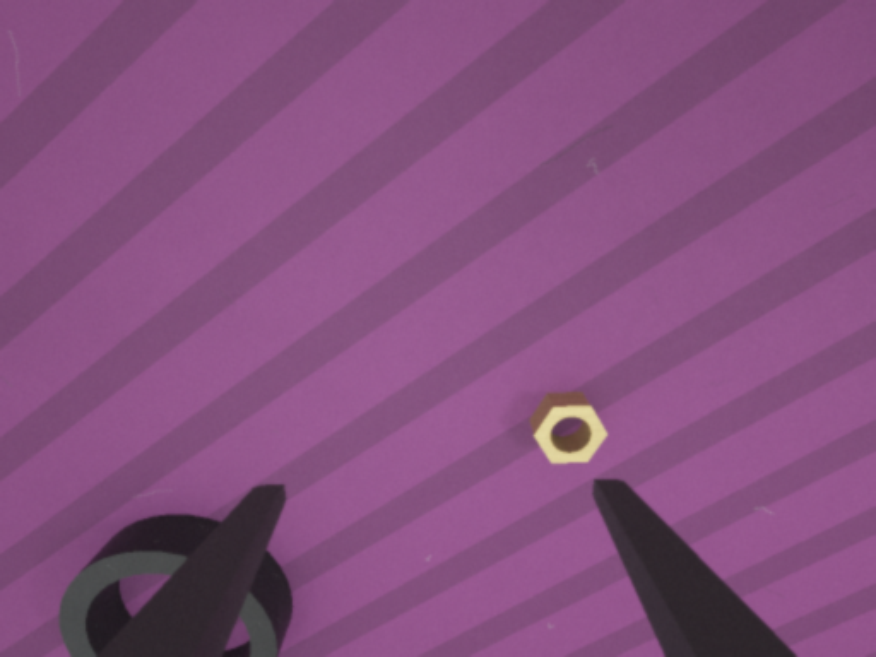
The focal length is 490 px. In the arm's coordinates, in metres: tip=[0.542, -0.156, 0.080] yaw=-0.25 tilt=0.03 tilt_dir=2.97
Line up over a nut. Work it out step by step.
Nut: at (575, 440)
Where the gripper would land: (444, 338)
Offset right in the picture ≈ 0.057 m
Offset up in the picture ≈ -0.044 m
Picture right, in the arm's axes = (cos(yaw), sin(yaw)) = (cos(-0.25), sin(-0.25)) = (0.969, -0.247)
Picture up, in the arm's axes = (-sin(yaw), cos(yaw)) = (0.247, 0.969)
Move = offset right × picture right + offset up × picture up = 0.057 × (0.969, -0.247) + (-0.044) × (0.247, 0.969) = (0.044, -0.057) m
New position = tip + move = (0.542, -0.156) + (0.044, -0.057) = (0.586, -0.213) m
Distance to move = √(0.044² + (-0.057)²) = 0.072 m
Lined up to begin with (within 0.02 m)? 0.072 ≥ 0.02, so no
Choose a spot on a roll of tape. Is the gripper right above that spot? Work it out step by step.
Roll of tape: at (163, 555)
Where the gripper would land: (444, 338)
Offset right in the picture ≈ -0.121 m
Offset up in the picture ≈ -0.090 m
Picture right, in the arm's axes = (cos(yaw), sin(yaw)) = (cos(-0.25), sin(-0.25)) = (0.969, -0.247)
Picture up, in the arm's axes = (-sin(yaw), cos(yaw)) = (0.247, 0.969)
Move = offset right × picture right + offset up × picture up = -0.121 × (0.969, -0.247) + (-0.090) × (0.247, 0.969) = (-0.139, -0.057) m
New position = tip + move = (0.542, -0.156) + (-0.139, -0.057) = (0.403, -0.213) m
Distance to move = √((-0.139)² + (-0.057)²) = 0.150 m
Lined up (within 0.02 m)? 0.150 ≥ 0.02, so no
